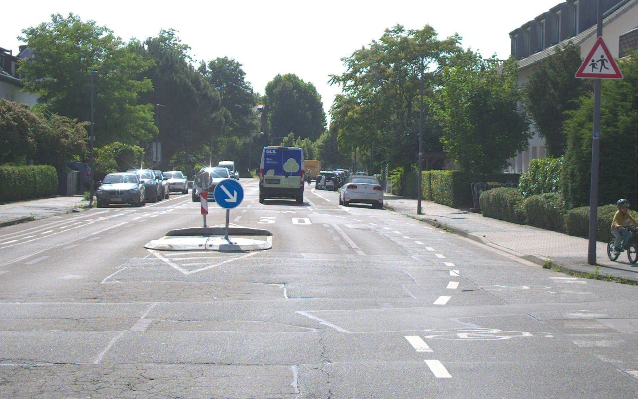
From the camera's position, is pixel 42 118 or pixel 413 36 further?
pixel 413 36

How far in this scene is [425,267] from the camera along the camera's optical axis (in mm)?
18230

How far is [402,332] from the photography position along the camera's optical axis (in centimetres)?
1090

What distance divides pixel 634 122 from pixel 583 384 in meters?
19.2

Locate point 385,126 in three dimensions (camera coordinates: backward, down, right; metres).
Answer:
(-68.70, -4.16, 4.18)

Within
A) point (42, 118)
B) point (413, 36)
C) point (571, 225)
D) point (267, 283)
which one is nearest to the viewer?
point (267, 283)

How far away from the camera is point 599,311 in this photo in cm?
1276

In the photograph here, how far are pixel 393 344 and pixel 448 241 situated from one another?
1512 centimetres

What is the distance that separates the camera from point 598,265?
1896cm

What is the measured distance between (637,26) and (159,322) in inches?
1536

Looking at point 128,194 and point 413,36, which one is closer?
point 128,194

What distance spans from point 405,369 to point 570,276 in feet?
30.3

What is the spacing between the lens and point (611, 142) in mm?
27212

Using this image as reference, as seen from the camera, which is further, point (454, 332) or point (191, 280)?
point (191, 280)

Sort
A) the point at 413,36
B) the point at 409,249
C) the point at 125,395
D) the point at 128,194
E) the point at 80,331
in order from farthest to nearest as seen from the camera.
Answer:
the point at 413,36 > the point at 128,194 > the point at 409,249 > the point at 80,331 > the point at 125,395

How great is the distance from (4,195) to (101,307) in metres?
34.5

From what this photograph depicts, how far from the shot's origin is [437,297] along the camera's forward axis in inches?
549

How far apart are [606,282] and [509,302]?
11.5 ft

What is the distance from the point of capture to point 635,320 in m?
12.0

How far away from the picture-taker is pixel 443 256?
20639 millimetres

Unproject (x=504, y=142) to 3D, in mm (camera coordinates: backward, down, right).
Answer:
(-46525, -2151, 7671)

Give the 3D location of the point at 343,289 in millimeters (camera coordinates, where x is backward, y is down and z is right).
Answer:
(-14572, 1198, 340)

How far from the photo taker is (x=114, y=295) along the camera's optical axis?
13841 millimetres
